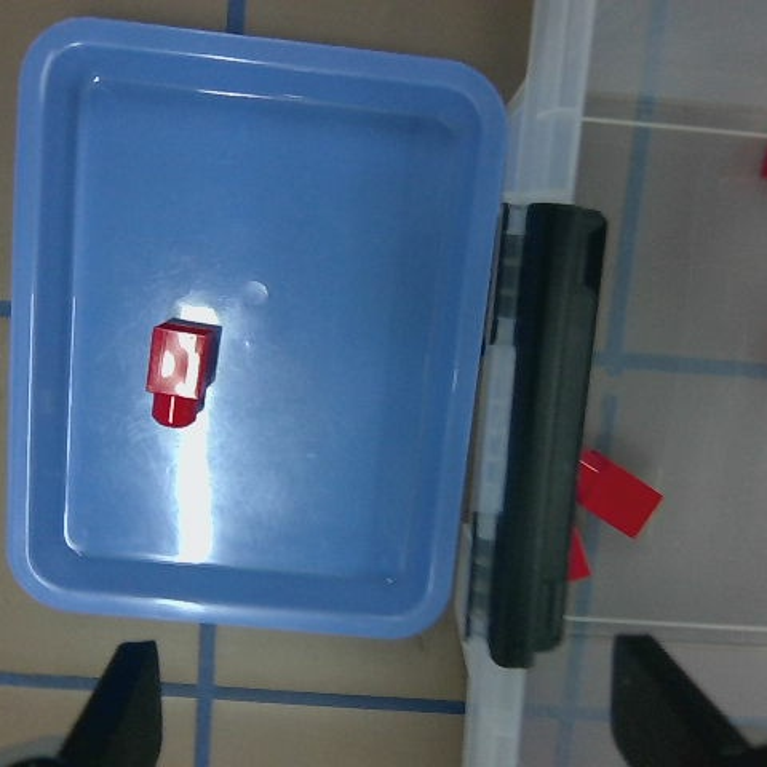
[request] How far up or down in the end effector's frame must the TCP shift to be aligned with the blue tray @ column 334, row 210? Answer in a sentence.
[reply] The up/down offset of the blue tray @ column 334, row 210 from the tool axis, in the gripper frame, is 129 millimeters up.
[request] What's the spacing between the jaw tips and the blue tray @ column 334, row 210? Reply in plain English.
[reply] Straight-line range from the fingertips to the blue tray: 300 millimeters.
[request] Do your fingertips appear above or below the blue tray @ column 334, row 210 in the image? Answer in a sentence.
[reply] The fingertips appear below the blue tray @ column 334, row 210 in the image.
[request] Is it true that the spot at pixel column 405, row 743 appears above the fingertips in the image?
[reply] No.
